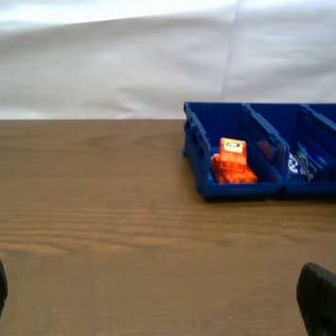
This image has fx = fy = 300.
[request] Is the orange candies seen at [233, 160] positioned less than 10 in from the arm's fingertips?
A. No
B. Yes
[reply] A
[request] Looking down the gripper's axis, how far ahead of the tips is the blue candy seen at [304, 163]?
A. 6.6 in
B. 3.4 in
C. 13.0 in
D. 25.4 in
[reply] C
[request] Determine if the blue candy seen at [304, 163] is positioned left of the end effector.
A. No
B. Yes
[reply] A
